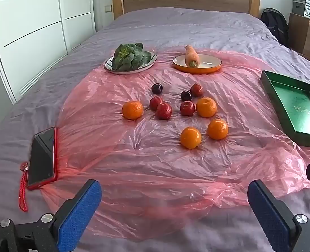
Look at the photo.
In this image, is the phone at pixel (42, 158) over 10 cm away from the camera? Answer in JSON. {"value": true}
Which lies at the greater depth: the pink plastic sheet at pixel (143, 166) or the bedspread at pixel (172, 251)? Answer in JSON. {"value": "pink plastic sheet"}
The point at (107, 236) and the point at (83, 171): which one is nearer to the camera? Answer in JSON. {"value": "point at (107, 236)"}
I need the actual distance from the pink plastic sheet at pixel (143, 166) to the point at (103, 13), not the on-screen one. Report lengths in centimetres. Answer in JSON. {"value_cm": 202.2}
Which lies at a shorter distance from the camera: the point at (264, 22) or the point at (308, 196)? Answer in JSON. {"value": "point at (308, 196)"}
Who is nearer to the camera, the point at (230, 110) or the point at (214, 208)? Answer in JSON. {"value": "point at (214, 208)"}
